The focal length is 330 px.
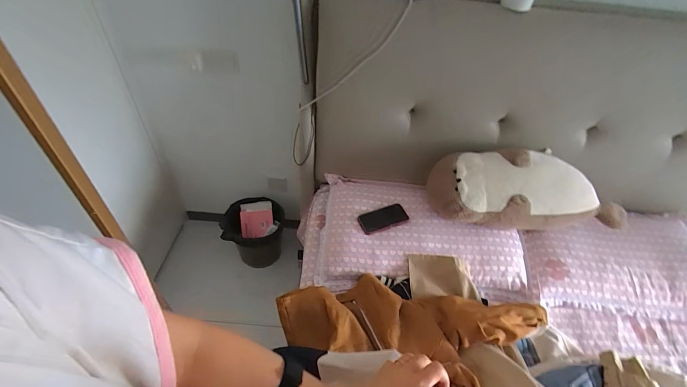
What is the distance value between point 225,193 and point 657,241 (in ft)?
5.482

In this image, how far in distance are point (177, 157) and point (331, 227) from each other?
844 mm

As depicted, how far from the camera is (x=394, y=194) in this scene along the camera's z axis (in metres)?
1.136

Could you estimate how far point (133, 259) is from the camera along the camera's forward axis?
10.95 inches

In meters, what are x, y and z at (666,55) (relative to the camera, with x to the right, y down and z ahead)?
(0.975, -0.416, 0.988)

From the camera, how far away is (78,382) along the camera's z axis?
0.194 metres

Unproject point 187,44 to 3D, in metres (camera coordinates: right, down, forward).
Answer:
(-0.513, -0.492, 1.078)

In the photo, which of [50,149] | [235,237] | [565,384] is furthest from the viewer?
[235,237]

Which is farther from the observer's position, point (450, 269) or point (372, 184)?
point (372, 184)

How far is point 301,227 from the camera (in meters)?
1.459

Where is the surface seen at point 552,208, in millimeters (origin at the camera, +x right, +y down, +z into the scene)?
(640, 46, 1002)

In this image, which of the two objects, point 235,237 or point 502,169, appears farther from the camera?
point 235,237

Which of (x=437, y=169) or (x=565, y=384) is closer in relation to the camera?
(x=565, y=384)

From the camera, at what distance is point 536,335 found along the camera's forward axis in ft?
3.053

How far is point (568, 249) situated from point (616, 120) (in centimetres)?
47.0

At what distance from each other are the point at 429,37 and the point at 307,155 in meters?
0.579

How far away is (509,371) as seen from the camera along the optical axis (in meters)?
0.770

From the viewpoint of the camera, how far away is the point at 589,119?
992 mm

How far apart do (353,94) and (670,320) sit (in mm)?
1193

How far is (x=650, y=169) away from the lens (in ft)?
3.761

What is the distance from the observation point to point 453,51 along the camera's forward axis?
3.137 feet

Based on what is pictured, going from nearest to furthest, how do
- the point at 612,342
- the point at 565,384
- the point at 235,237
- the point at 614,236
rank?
the point at 565,384 < the point at 612,342 < the point at 614,236 < the point at 235,237

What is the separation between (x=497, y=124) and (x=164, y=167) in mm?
1385
